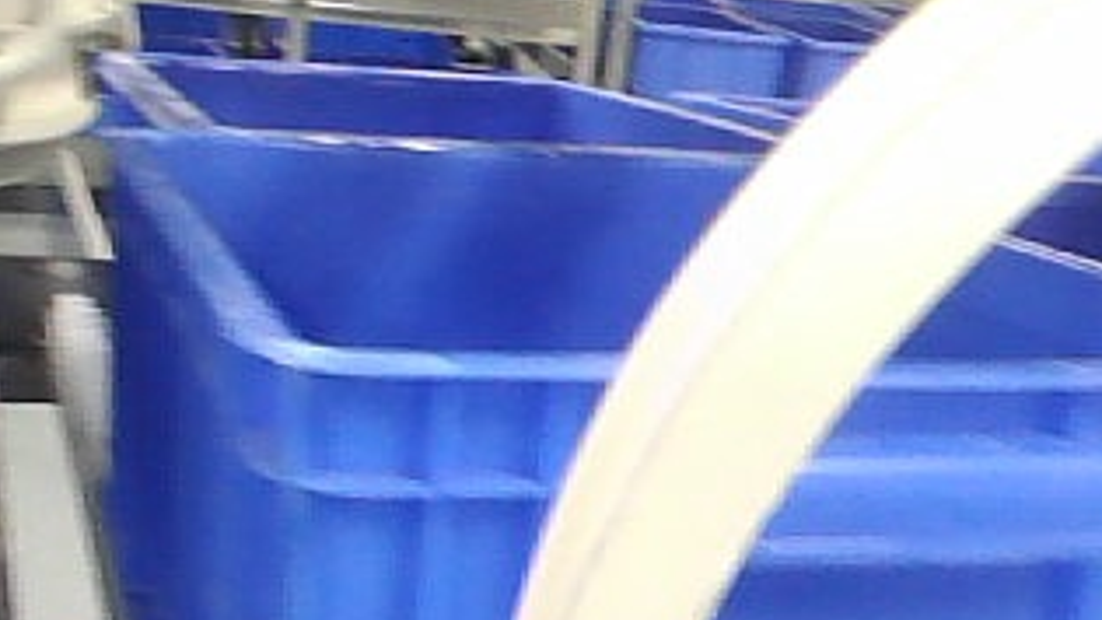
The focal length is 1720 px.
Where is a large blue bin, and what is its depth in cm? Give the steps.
Location: (327, 89)
Endpoints: (108, 89), (730, 124)
Span in pixels = √((730 - 108)² + (124 - 89)²) = 623 px
True span ≈ 35.3 cm
Depth = focal length × true span / span in pixels = 1720 × 35.3 / 623 = 97.5 cm
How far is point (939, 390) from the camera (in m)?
0.413
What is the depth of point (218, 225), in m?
0.756
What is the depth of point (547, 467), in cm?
38.7
